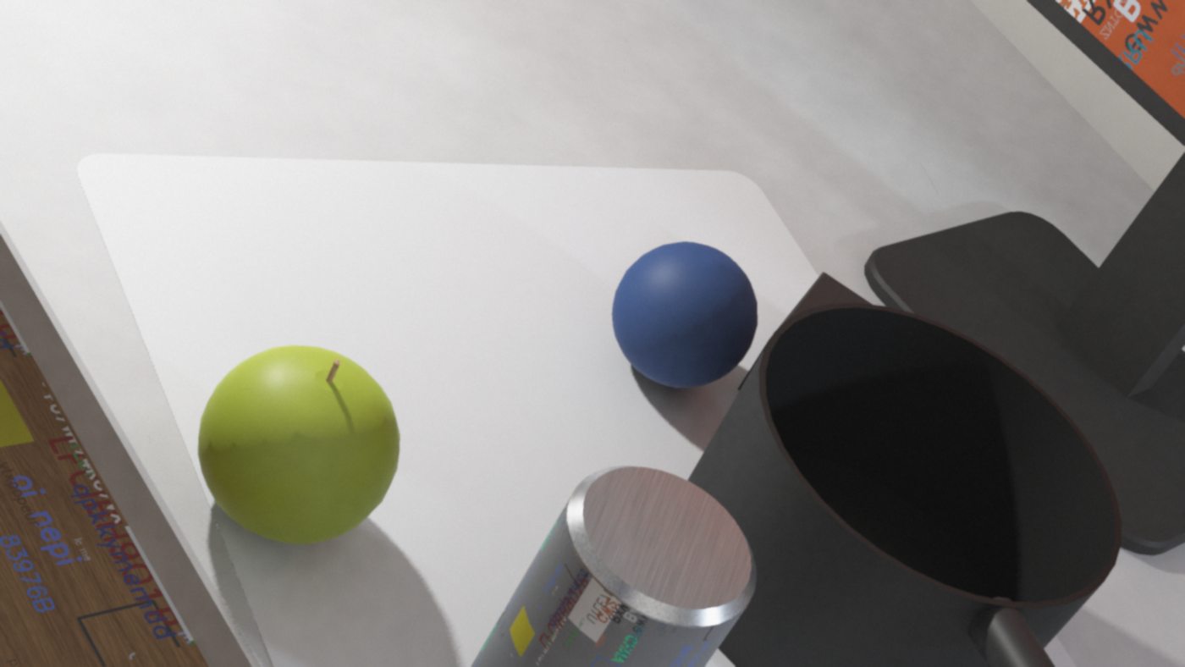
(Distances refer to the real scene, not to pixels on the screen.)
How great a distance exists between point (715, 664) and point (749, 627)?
0.074 feet

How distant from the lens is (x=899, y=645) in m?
0.86

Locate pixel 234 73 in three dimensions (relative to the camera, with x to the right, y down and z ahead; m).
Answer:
(-0.175, -0.127, 1.059)

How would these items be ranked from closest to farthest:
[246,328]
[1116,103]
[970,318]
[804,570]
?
1. [804,570]
2. [246,328]
3. [970,318]
4. [1116,103]

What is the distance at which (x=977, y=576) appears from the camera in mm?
1002

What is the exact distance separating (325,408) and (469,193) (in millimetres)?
275

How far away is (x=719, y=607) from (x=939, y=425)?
270 mm

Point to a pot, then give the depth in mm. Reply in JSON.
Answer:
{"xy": [912, 487], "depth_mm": 1017}

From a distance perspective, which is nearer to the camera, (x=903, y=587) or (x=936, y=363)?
(x=903, y=587)

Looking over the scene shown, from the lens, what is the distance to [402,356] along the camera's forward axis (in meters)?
0.96

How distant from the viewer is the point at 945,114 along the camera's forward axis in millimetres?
1318

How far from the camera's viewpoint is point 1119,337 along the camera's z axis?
1.15 metres

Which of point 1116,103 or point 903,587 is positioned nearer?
point 903,587

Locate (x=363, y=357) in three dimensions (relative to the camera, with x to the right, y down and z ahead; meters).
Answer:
(-0.100, 0.011, 0.947)

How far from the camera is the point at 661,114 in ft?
3.90

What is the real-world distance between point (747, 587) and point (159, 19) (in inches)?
18.36

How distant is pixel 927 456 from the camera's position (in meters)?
1.01

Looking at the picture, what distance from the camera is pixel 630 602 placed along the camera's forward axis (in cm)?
74.7
